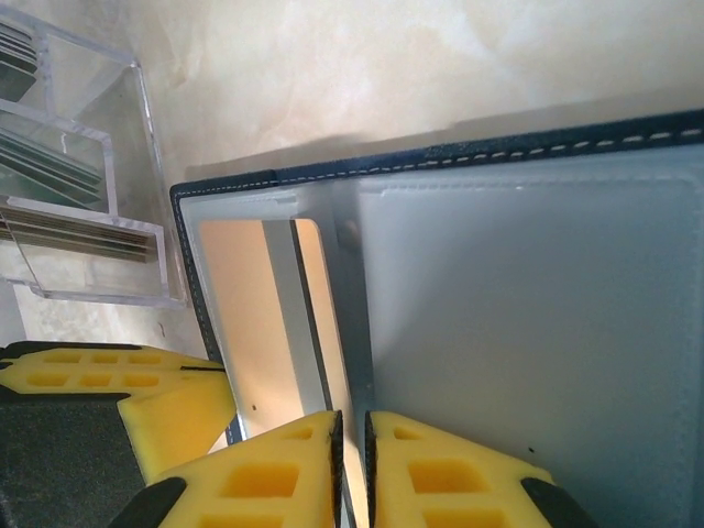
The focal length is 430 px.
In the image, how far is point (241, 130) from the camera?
12.1 cm

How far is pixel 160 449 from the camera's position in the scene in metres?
0.118

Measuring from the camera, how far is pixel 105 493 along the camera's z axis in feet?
0.369

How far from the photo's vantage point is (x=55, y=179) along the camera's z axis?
5.60 inches

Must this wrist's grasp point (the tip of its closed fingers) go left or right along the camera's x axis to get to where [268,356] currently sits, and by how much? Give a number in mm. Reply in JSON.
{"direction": "left", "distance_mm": 23}

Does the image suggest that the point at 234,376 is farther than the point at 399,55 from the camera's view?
Yes

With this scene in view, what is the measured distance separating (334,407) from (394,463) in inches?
1.36

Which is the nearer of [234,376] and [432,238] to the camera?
[432,238]

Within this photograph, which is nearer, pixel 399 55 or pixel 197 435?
pixel 399 55

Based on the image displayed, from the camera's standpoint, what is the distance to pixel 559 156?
0.198 ft

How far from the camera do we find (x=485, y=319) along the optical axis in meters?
0.070

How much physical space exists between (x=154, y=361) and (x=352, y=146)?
0.103m

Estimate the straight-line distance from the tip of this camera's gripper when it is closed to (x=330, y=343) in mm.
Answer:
20

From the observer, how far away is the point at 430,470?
0.071 meters

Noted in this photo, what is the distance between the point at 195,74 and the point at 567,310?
124mm

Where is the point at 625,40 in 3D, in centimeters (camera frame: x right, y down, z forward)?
(3.6, -3.1, 5.7)

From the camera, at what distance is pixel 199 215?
128mm

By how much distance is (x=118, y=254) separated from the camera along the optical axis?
0.528ft

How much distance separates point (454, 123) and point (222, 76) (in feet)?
0.251

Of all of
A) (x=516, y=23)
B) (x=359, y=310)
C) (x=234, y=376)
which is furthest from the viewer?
(x=234, y=376)

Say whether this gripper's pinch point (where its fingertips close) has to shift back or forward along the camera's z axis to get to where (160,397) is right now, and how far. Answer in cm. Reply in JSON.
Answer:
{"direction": "forward", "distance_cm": 2.5}

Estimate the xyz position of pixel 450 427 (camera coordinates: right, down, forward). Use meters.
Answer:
(0.018, 0.029, 0.080)

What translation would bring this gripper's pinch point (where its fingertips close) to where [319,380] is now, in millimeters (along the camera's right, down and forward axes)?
(-8, -9, 9)

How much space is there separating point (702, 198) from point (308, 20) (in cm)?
8.2

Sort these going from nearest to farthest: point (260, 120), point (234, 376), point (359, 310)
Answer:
point (359, 310)
point (260, 120)
point (234, 376)

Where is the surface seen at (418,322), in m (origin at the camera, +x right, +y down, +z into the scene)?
(0.012, 0.010, 0.080)

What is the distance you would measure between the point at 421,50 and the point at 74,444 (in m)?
0.122
